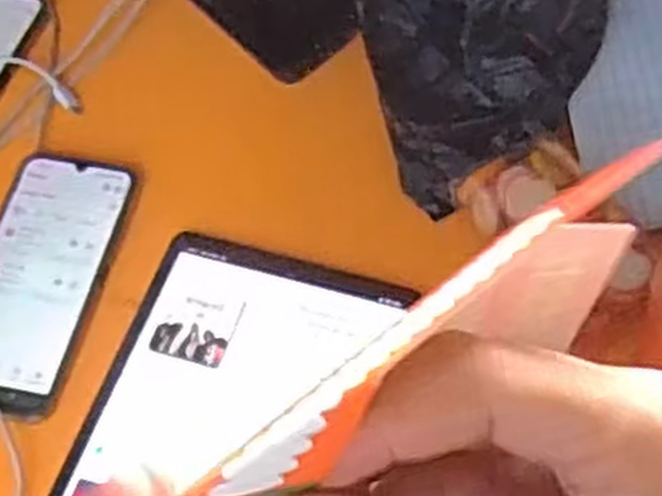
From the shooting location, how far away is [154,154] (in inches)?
26.27

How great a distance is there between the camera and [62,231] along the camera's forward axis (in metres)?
0.644

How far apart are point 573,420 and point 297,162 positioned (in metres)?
0.474

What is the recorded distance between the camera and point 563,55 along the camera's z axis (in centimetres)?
60.8

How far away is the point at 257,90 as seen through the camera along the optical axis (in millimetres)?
682

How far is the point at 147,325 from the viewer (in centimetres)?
61.5

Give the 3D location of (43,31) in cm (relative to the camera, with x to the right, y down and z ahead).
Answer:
(-20.1, -15.3, 72.7)

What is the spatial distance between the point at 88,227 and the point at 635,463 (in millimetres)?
504

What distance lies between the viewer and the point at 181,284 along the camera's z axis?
0.626m

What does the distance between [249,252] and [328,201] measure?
0.058m

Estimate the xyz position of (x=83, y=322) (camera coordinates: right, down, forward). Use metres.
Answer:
(-0.146, 0.044, 0.620)

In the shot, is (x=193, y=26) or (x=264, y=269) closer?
(x=264, y=269)

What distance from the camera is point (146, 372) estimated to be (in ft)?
1.971

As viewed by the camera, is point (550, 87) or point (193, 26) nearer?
point (550, 87)

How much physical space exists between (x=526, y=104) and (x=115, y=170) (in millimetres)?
264

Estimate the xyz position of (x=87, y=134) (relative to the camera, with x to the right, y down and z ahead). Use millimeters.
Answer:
(-160, -76, 683)

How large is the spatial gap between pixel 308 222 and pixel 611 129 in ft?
0.644

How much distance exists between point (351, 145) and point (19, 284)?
22.0cm

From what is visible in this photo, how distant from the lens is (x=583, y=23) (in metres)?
0.606

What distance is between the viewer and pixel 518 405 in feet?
0.621
